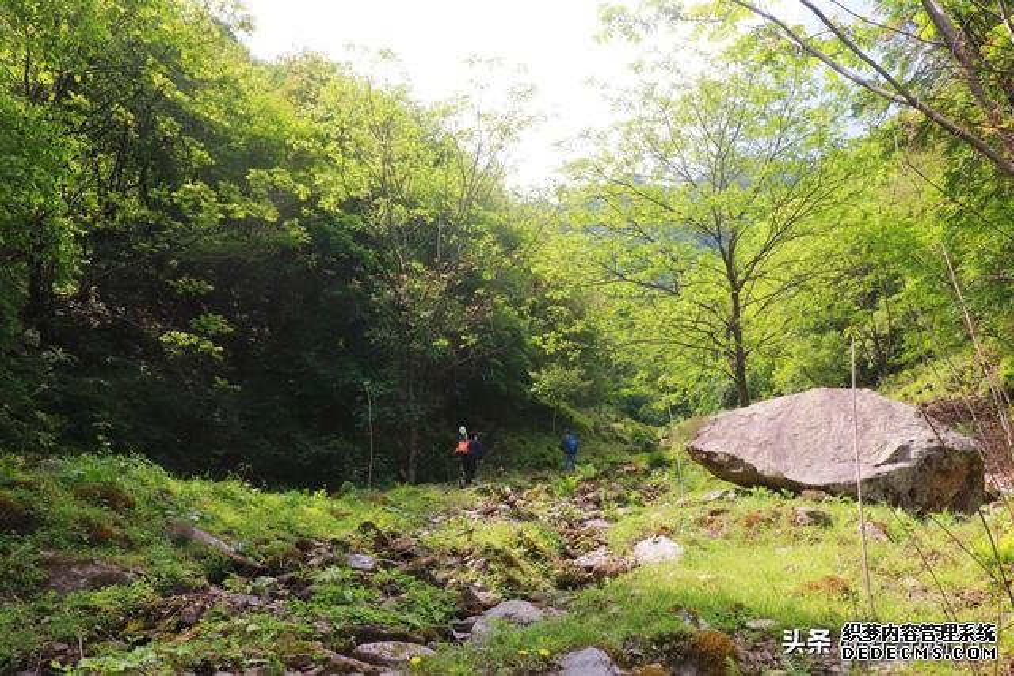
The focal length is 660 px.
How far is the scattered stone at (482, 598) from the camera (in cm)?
606.2
